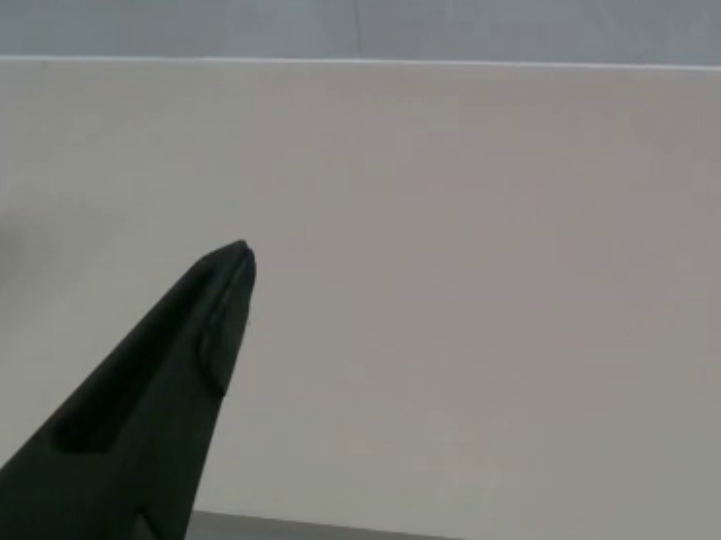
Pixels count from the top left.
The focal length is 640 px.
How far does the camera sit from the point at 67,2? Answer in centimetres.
81.3cm.
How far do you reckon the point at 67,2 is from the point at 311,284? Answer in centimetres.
60.6cm.
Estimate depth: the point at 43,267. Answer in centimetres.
44.5cm.
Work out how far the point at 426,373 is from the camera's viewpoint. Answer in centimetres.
34.3cm.
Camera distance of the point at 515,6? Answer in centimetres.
68.6cm.
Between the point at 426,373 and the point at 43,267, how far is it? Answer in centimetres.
26.5cm.
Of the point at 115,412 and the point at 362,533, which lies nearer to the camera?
The point at 115,412.
